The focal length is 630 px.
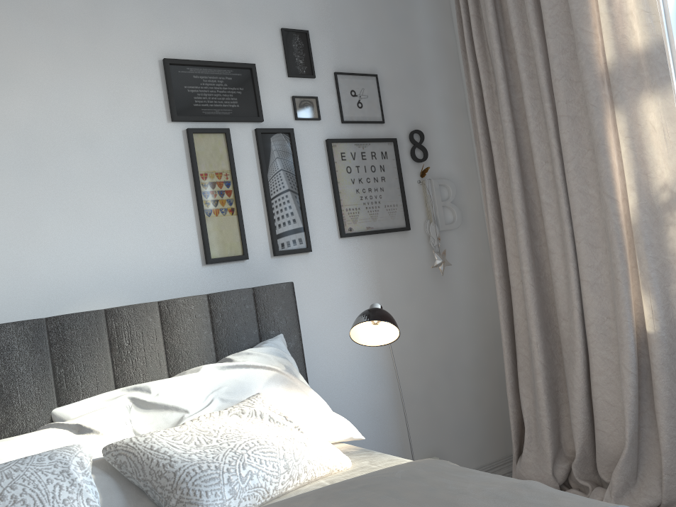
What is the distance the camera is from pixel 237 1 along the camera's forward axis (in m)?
2.49

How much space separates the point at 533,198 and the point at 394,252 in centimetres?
62

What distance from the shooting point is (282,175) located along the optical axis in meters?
2.49

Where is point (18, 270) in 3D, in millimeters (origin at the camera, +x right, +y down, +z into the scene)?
(-1002, 54, 1966)

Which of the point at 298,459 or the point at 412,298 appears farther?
the point at 412,298

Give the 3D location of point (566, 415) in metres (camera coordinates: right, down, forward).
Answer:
(0.90, 0.64, 2.48)

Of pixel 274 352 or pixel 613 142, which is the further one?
pixel 613 142

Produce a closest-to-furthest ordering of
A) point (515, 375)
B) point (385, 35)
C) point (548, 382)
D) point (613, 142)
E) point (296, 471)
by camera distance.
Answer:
1. point (296, 471)
2. point (613, 142)
3. point (548, 382)
4. point (515, 375)
5. point (385, 35)

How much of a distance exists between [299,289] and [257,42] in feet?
3.27

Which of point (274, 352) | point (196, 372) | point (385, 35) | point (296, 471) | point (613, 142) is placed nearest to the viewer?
point (296, 471)

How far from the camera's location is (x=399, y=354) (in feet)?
8.86

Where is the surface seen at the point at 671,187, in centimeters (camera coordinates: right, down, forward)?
(109, -22, 207)

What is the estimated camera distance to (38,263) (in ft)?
6.56

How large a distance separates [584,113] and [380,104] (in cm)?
88

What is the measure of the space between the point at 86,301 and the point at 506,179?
5.54ft

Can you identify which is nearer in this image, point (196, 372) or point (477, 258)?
point (196, 372)

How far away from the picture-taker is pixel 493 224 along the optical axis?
265cm

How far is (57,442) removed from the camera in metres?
1.59

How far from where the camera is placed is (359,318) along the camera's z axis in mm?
1914

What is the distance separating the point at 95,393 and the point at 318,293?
956 mm

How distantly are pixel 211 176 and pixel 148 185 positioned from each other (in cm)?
24

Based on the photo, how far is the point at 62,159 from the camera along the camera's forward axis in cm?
208

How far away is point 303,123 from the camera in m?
2.59
